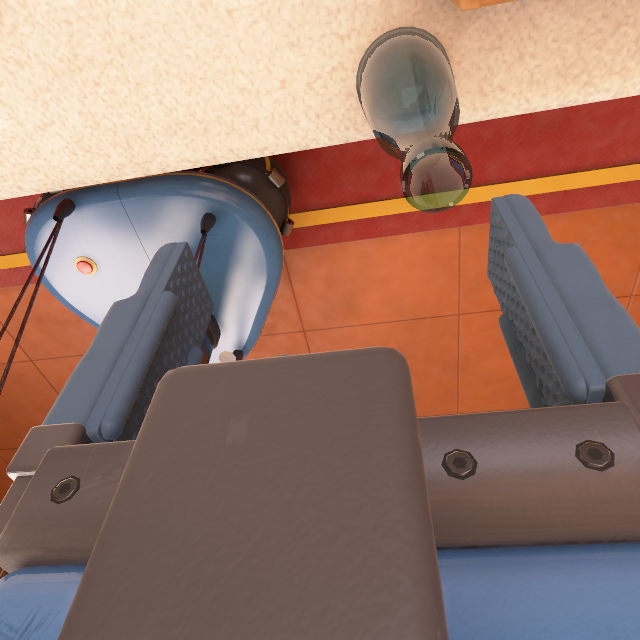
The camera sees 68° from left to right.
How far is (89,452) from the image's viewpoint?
8.0 cm

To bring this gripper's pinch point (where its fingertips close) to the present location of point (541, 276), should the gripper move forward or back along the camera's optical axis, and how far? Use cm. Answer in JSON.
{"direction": "back", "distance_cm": 4.7}

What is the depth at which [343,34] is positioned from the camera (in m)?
0.314

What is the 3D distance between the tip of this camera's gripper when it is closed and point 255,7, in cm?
23.8

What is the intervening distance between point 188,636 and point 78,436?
72mm

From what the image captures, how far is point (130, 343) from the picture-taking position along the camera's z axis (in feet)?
0.388

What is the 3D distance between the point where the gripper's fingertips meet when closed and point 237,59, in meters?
0.239

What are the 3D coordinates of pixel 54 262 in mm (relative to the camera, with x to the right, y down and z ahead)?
(-577, -125, 1033)

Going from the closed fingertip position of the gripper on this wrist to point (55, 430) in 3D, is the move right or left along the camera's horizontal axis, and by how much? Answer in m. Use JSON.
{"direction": "left", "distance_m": 0.060}

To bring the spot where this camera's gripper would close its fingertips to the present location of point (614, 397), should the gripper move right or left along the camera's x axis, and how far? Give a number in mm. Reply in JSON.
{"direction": "right", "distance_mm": 44}

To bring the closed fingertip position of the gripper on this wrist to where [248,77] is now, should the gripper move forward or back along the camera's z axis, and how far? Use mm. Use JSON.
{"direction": "forward", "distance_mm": 176}

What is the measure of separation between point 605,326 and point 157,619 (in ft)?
0.300

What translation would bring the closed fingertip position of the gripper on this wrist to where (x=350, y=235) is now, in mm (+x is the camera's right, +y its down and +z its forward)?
(74, -201, 1092)

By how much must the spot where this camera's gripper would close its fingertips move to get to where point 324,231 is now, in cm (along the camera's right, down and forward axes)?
(0.6, -21.1, 108.7)

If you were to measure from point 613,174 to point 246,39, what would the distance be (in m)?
1.086

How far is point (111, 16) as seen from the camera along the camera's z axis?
1.024 ft

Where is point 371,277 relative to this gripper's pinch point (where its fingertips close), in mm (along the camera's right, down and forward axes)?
(141, -100, 1199)

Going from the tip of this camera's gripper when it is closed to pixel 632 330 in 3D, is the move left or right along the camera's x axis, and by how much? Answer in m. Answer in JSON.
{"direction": "right", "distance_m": 0.054}

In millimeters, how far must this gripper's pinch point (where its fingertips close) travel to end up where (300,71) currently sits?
230

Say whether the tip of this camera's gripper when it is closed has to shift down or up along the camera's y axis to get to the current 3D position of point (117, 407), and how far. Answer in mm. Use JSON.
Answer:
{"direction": "down", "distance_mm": 40}
